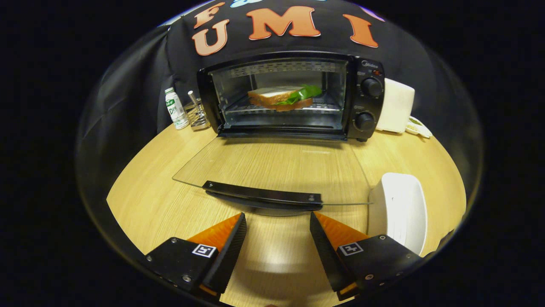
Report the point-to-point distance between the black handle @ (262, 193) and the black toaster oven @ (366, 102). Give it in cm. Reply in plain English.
Around 21.5 cm.
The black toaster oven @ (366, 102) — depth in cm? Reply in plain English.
Roughly 17.1 cm.
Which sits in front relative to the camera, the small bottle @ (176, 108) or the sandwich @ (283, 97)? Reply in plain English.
The sandwich sits closer.
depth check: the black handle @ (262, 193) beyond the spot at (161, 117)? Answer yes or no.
No.
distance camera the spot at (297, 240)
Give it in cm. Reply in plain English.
Looks like 13.4 cm.
